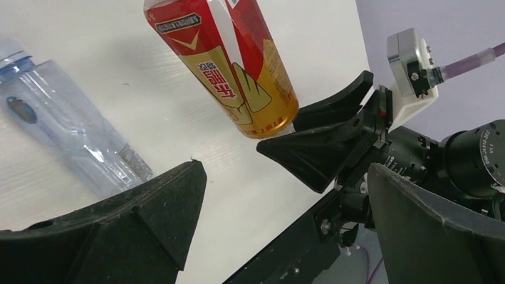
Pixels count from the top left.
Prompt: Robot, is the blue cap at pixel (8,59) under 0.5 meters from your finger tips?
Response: Yes.

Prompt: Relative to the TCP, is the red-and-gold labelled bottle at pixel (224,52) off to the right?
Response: No.

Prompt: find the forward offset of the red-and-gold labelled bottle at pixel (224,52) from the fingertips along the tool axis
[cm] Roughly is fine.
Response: Roughly 10 centimeters.

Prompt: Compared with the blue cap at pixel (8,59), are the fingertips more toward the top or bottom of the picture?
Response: Bottom.

